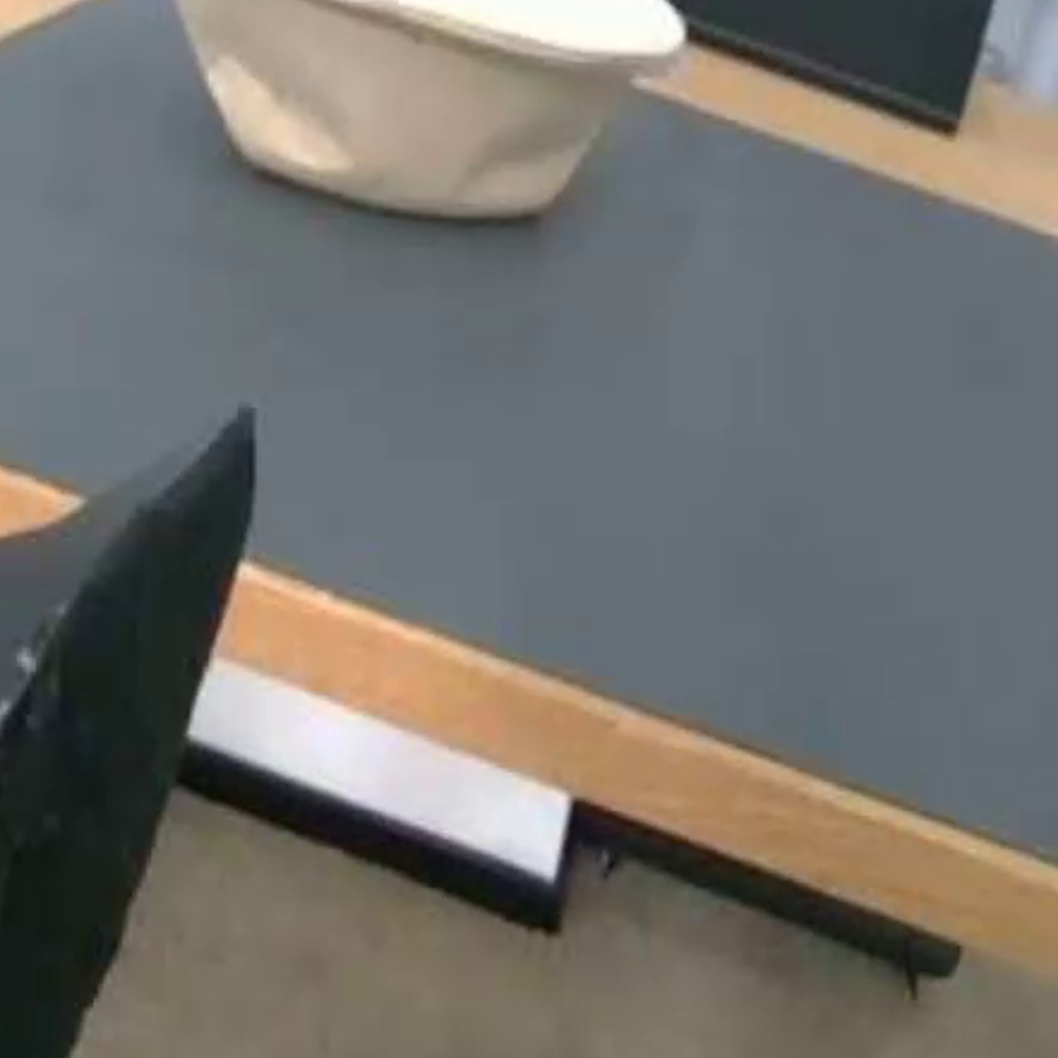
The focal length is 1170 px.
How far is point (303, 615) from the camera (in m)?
0.30
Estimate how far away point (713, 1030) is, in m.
1.24
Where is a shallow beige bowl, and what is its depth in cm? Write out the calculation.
Pixel: (397, 58)
Opposite edges: (178, 16), (675, 59)
Size in pixels = √((675 - 178)² + (59 - 16)²) = 499 px
True size ≈ 17.7 cm
Depth = focal length · true size / size in pixels = 1170 · 17.7 / 499 = 41.5 cm
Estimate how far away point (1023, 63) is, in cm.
306.7
